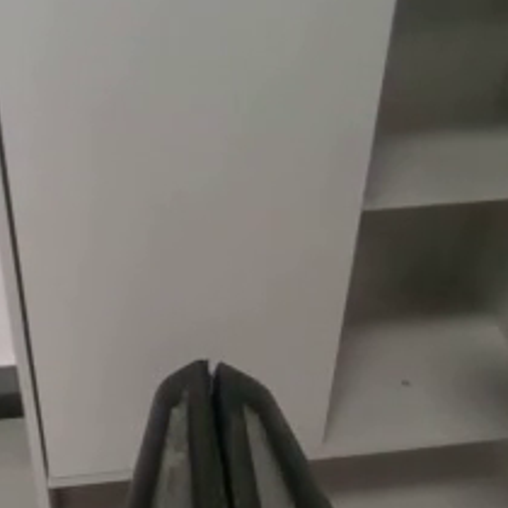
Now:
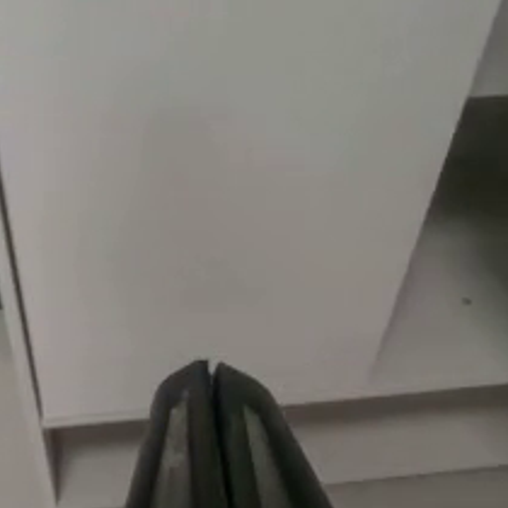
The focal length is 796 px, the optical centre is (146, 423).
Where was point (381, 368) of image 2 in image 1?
[335, 436]
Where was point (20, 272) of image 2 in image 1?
[35, 348]
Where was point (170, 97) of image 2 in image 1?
[148, 209]
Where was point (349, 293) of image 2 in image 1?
[300, 367]
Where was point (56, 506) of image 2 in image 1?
out of view
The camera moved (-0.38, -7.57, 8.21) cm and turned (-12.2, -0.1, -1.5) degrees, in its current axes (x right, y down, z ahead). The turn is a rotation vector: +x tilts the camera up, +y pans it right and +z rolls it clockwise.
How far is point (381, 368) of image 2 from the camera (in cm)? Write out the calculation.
Same point in image 1: (335, 436)
Lens distortion: small
With the camera's turn undone = (335, 436) rotated by (12.2, 0.1, 1.5) degrees = (342, 270)
Disparity in y = 270 - 368 = -98 px
Pixels from centre = 270 - 423 = -153 px
Depth = (focal length * move down - pixels from centre * move ahead) / disparity = (796 * (-7.57) - (-153) * 8.21) / (-98) = (-6025.72 - (-1256.13)) / (-98) = -4769.59 / (-98) = 48.7 cm
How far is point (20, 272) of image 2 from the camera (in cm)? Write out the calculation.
Same point in image 1: (35, 348)
Lens distortion: small
With the camera's turn undone = (35, 348) rotated by (12.2, 0.1, 1.5) degrees = (36, 168)
Disparity in y = 168 - 272 = -104 px
Pixels from centre = 168 - 423 = -255 px
Depth = (focal length * move down - pixels from centre * move ahead) / disparity = (796 * (-7.57) - (-255) * 8.21) / (-104) = (-6025.72 - (-2093.55)) / (-104) = -3932.17 / (-104) = 37.8 cm
